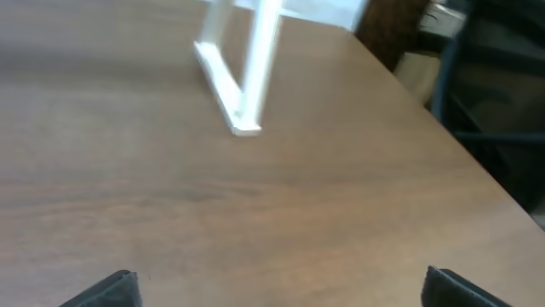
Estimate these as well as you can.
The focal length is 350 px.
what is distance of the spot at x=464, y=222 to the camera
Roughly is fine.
40 centimeters
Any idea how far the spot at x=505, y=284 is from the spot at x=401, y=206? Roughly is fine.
13 centimeters
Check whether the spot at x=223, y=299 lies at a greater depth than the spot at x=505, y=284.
no
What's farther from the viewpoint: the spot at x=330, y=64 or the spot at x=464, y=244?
the spot at x=330, y=64
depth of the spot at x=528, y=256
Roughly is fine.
39 centimeters
